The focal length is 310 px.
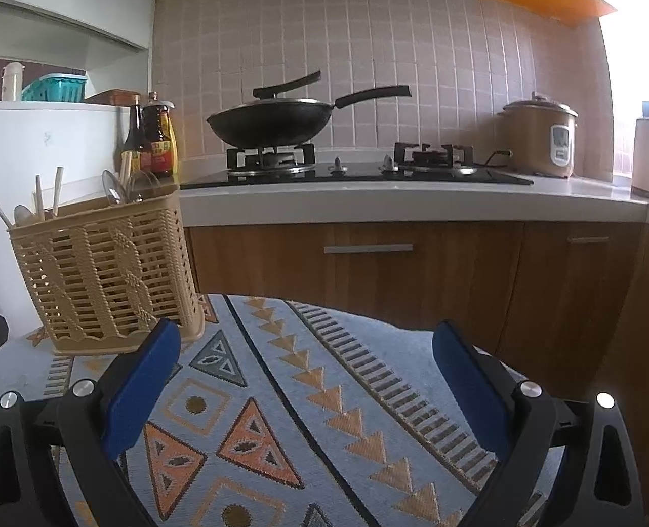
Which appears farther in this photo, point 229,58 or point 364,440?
point 229,58

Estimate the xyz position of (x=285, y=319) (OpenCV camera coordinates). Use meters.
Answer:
(-0.039, 0.058, 0.316)

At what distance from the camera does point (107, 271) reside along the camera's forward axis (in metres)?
0.223

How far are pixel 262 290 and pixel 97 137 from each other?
0.659m

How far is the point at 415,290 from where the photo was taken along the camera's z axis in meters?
0.523

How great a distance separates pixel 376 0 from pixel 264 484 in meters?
1.213

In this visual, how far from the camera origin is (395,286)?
520 millimetres

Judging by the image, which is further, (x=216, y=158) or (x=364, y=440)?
(x=216, y=158)

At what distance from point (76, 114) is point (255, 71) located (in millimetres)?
591

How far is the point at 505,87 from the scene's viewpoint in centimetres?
86.7

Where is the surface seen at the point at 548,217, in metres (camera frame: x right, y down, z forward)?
(0.413, -0.074, 0.459)

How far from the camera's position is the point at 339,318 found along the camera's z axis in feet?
1.033

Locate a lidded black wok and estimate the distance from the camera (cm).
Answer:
(271, 121), 59.0 cm

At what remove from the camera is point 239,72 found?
2.851ft

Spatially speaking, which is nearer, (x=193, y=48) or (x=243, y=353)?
(x=243, y=353)

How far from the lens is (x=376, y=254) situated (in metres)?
0.497

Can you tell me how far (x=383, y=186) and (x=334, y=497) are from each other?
0.427 meters

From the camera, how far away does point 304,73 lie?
0.876 meters
